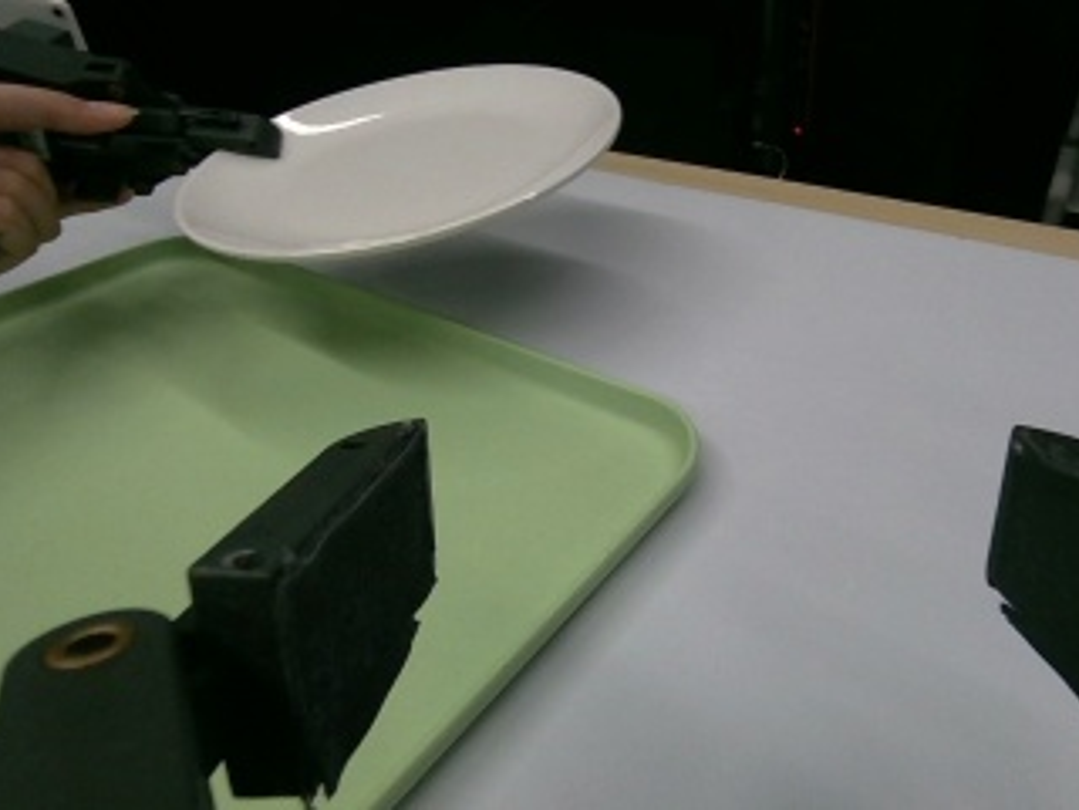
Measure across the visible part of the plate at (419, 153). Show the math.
Real span ≈ 20.1 cm
Edges: (181, 224), (615, 100)
Apparent span = √((615 - 181)² + (224 - 100)²) = 451 px
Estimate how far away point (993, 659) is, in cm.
20.1
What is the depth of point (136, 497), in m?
0.272
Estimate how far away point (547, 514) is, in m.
0.250
